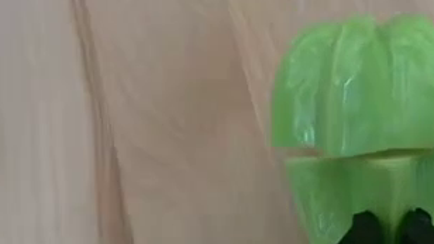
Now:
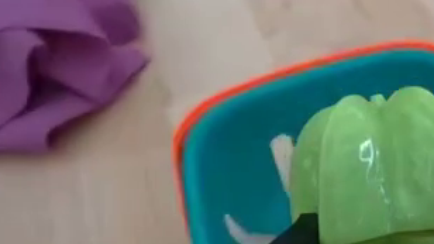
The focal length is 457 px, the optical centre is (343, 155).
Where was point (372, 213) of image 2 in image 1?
moved
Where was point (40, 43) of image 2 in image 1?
out of view
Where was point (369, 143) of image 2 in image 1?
moved
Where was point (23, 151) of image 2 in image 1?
out of view
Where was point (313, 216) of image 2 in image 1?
on the gripper
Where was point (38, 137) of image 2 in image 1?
out of view
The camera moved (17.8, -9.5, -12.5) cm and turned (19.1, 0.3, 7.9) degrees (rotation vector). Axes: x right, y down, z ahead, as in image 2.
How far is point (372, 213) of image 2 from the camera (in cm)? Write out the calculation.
Same point in image 1: it moved, so can't triangulate
Estimated depth ≈ 9.6 cm
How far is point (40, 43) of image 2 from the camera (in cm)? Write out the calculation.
Same point in image 1: out of view, so can't triangulate
Estimated depth ≈ 30.5 cm
